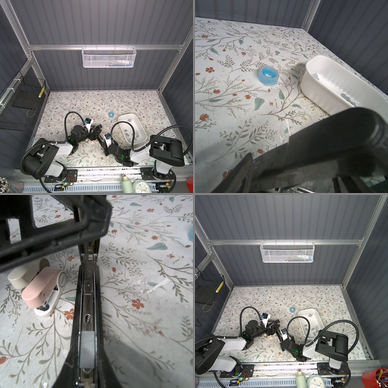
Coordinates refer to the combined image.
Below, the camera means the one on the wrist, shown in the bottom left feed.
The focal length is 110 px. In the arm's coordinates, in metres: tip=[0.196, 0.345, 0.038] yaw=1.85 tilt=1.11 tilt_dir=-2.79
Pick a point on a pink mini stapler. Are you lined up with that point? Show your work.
Pink mini stapler: at (46, 292)
Going straight down, the gripper lands at: (90, 355)
Offset right in the picture ≈ -0.048 m
Offset up in the picture ≈ 0.060 m
Picture right, in the arm's axes = (cos(yaw), sin(yaw)) = (cos(1.85), sin(1.85)) = (-0.276, 0.961)
Picture up, in the arm's axes = (-sin(yaw), cos(yaw)) = (-0.961, -0.276)
Move = offset right × picture right + offset up × picture up = -0.048 × (-0.276, 0.961) + 0.060 × (-0.961, -0.276) = (-0.044, -0.063) m
New position = tip + move = (0.196, 0.345) + (-0.044, -0.063) = (0.152, 0.282) m
Length of the move = √((-0.044)² + (-0.063)²) = 0.077 m
Lined up (within 0.02 m)? 0.077 ≥ 0.02, so no
